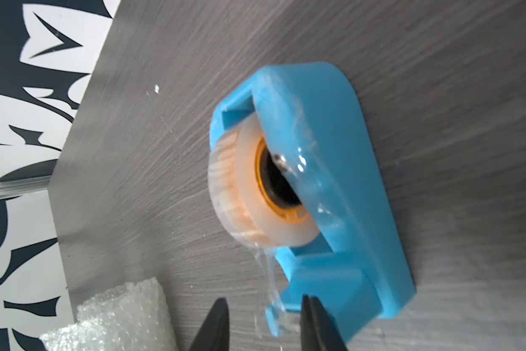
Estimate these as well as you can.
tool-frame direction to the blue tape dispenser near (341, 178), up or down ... Up.
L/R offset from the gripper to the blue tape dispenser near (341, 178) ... 2.3 cm to the right.
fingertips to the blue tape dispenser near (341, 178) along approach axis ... 2.3 cm.
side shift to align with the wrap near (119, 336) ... 12.7 cm to the left.
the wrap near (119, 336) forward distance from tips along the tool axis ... 7.8 cm.
